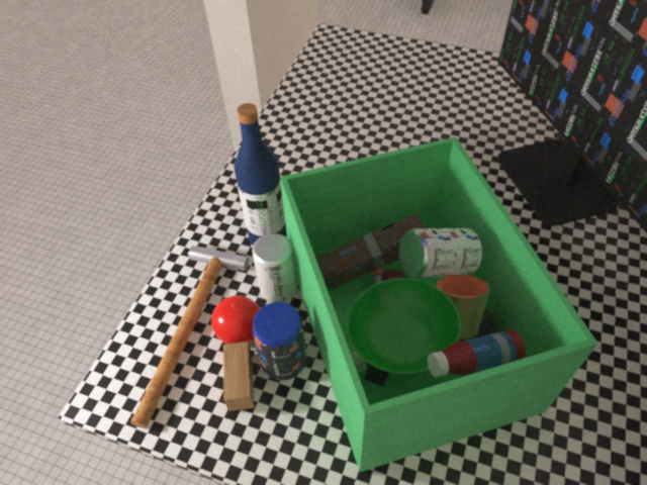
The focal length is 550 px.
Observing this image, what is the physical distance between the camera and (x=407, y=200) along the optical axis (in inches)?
38.76

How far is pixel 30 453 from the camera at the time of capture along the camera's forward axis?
1759mm

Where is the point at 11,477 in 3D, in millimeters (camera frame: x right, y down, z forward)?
(-975, 735, 1714)

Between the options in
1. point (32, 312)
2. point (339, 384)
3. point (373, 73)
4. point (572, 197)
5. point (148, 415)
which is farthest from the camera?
point (32, 312)

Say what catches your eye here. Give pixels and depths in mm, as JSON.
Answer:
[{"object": "can", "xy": [440, 252], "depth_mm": 810}, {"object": "box", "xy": [365, 253], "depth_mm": 920}, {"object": "hammer", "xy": [185, 326], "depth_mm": 921}, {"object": "jar", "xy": [280, 341], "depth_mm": 785}]

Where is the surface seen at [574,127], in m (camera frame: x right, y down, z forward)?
(0.473, -0.216, 1.032)

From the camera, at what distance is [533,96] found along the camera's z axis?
1.136 metres

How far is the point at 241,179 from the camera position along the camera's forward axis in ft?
3.001

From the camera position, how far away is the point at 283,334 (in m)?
0.791

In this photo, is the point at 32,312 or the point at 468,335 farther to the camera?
the point at 32,312

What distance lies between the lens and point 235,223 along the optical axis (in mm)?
1093

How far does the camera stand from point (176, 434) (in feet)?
2.729

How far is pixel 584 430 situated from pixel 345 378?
15.63 inches

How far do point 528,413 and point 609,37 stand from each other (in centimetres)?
61.6

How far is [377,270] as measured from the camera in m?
0.941

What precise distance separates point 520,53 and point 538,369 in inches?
29.06

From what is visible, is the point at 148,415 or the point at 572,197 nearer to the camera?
the point at 148,415

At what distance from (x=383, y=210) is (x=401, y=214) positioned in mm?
44
